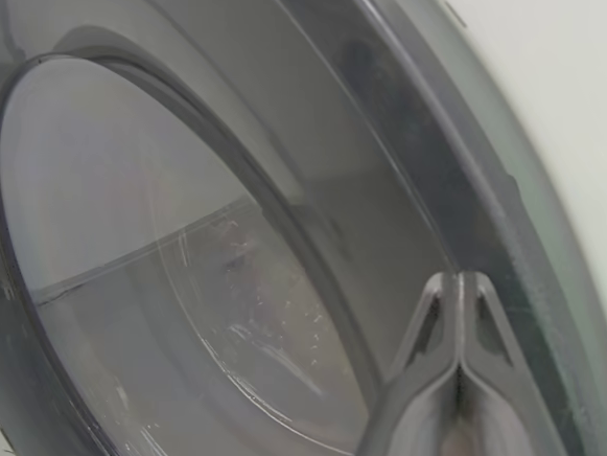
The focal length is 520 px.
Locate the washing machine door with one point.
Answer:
[189, 263]

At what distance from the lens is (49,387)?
0.379 meters

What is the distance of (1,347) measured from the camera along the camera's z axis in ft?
1.249

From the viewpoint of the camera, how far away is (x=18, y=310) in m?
0.375

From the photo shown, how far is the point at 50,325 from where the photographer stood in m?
0.376

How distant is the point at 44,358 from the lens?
37.9cm

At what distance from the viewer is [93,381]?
374 mm

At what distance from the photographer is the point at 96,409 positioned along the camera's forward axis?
1.221ft
